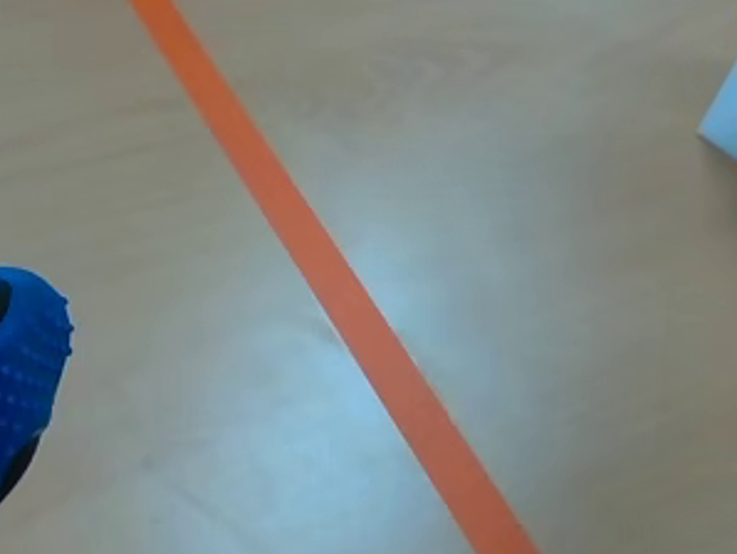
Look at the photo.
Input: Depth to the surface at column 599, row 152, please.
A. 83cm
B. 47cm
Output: B
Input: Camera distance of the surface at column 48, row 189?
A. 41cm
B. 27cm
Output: A
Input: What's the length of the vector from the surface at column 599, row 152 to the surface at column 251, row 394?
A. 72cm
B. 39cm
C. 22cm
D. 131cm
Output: C
